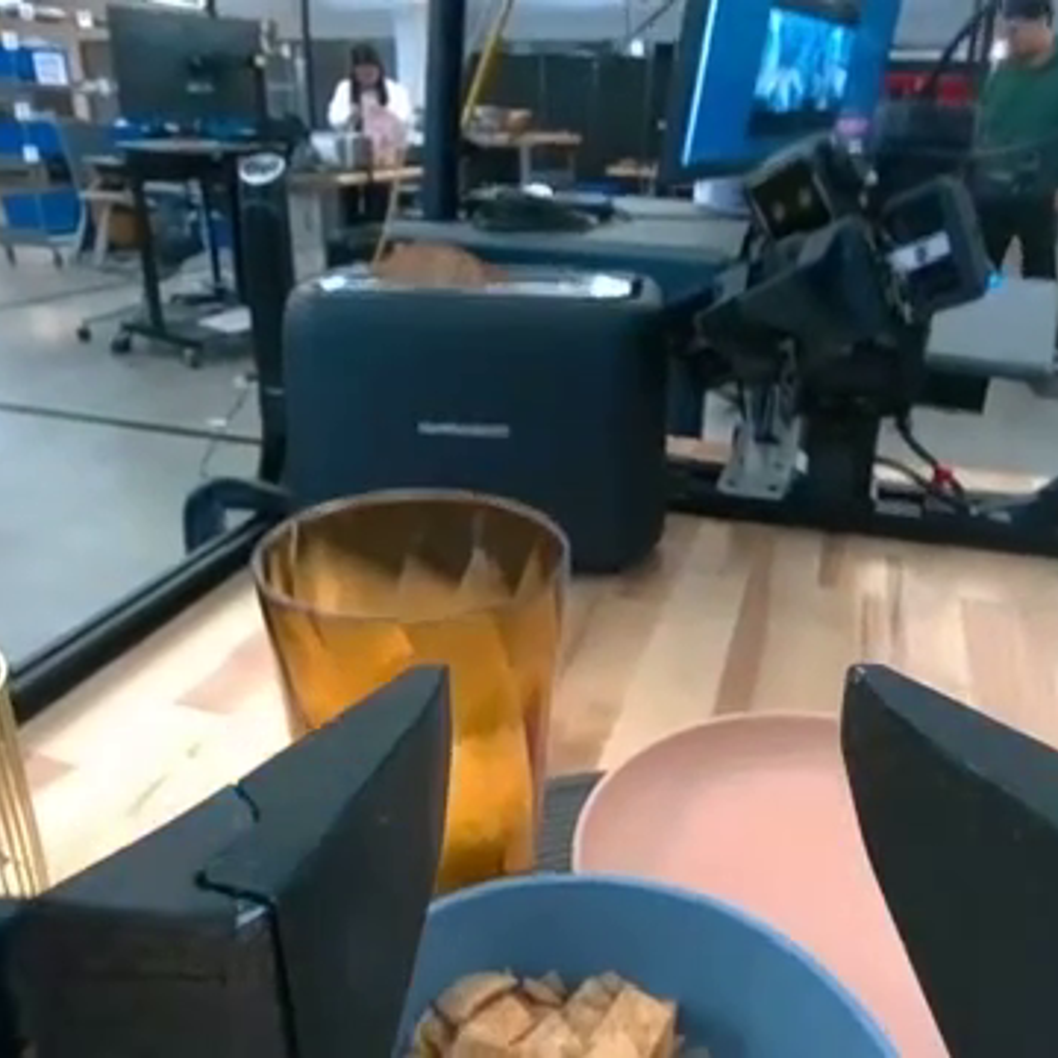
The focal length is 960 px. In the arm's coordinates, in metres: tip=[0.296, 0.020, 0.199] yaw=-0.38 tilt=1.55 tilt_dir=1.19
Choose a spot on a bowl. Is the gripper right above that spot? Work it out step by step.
Bowl: pixel (747, 977)
Spot straight below the gripper: below the picture
Gap right in the picture ≈ 0.046 m
Gap up in the picture ≈ 0.105 m
Picture right, in the arm's axes = (cos(yaw), sin(yaw)) = (cos(-0.38), sin(-0.38)) = (0.929, -0.371)
Picture up, in the arm's axes = (-sin(yaw), cos(yaw)) = (0.371, 0.929)
Move = gap right × picture right + gap up × picture up = 0.046 × (0.929, -0.371) + 0.105 × (0.371, 0.929) = (0.082, 0.080) m
Goal = tip + move = (0.296, 0.020) + (0.082, 0.080) = (0.378, 0.100) m
Distance to move = √(0.082² + 0.080²) = 0.115 m
Lined up (within 0.02 m)? 0.115 ≥ 0.02, so no
